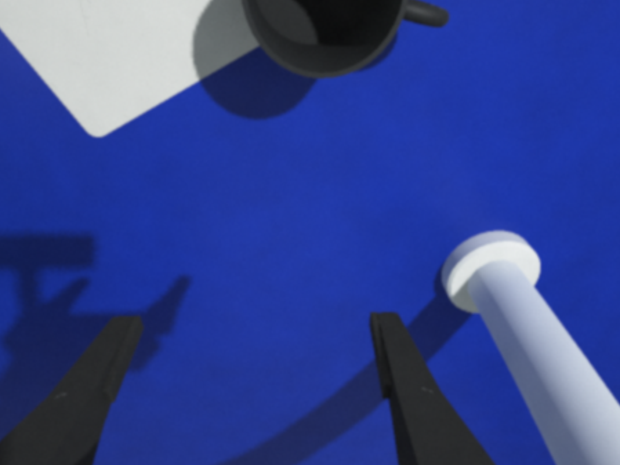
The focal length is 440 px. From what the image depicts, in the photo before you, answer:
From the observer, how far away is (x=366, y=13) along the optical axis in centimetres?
29.6

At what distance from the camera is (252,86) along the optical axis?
0.331m

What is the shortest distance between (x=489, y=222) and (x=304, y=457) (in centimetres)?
42.4

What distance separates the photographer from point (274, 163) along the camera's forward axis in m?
0.367

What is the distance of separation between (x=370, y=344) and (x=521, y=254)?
0.611 feet

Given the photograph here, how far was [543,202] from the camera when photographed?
408mm

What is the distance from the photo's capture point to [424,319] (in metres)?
0.481

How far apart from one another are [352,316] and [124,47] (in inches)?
12.83

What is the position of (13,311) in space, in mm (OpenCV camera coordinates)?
(-298, 79, 433)

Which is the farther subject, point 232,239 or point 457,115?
point 232,239

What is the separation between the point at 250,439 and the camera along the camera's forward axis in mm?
584

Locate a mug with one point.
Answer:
[330,18]

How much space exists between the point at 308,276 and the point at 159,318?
6.40 inches

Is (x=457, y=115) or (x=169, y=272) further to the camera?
(x=169, y=272)

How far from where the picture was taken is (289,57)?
258 mm

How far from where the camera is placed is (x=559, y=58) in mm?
337

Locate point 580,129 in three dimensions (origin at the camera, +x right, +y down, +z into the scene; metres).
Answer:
(0.224, -0.086, 0.370)
